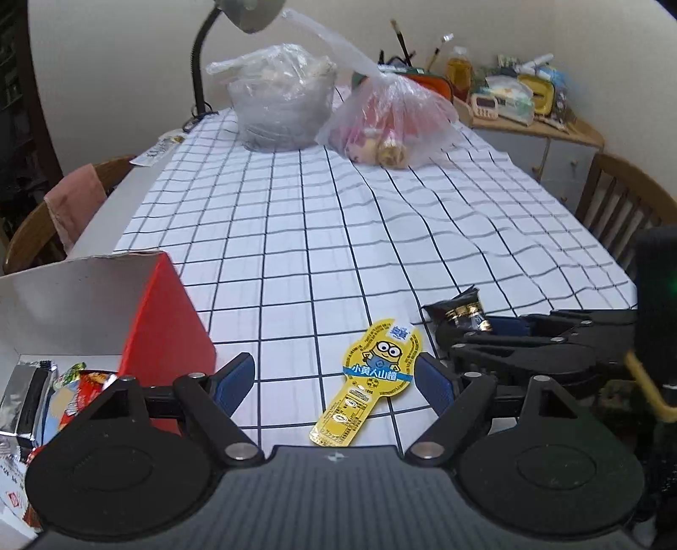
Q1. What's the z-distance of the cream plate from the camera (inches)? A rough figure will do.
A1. I don't see the cream plate anywhere in the frame.

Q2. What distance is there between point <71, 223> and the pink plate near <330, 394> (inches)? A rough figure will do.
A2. I don't see the pink plate anywhere in the frame.

Q3. At which pixel can you see a red box, and how far away, in inches?
A3. <166, 334>, 6 in

Q4. Point <169, 378> vs point <452, 185>: is the first one nearer the camera?
A4. yes

Q5. Where in the image can you see a yellow snack?
A5. <372, 377>

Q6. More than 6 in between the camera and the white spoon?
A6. No white spoon in view, so I can't say.

Q7. Checking: how far is point <473, 416> from my camera right now (inches)? A rough figure will do.
A7. That's 3 in.

